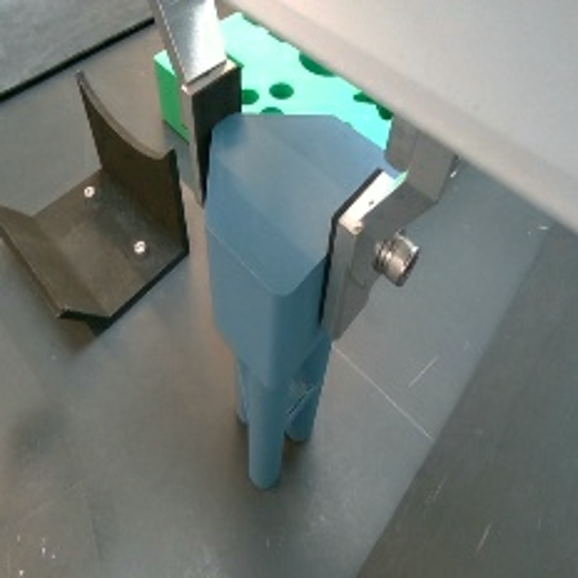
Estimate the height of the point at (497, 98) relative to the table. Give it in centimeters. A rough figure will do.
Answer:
20 centimeters
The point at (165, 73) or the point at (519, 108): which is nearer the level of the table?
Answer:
The point at (165, 73)
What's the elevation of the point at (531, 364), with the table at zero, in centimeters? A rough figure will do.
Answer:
3 centimeters
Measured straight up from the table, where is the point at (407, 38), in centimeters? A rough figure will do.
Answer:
20 centimeters
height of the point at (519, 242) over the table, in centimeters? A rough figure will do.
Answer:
0 centimeters
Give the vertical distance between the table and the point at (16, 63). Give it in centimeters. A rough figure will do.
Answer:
2 centimeters
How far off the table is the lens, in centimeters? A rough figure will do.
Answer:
23 centimeters
